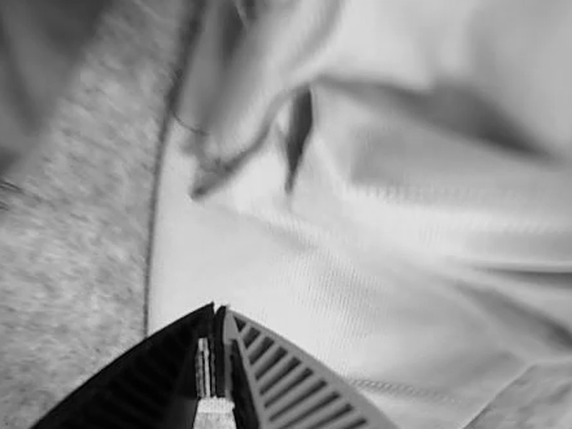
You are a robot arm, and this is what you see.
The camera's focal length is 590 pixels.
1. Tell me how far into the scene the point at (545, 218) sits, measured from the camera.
16 centimetres
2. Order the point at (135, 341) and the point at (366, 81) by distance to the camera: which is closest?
the point at (366, 81)
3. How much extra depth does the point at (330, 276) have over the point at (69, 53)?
3 centimetres
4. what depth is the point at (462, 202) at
16 centimetres
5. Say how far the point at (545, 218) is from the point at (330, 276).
6 centimetres
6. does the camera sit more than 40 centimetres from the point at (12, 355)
no
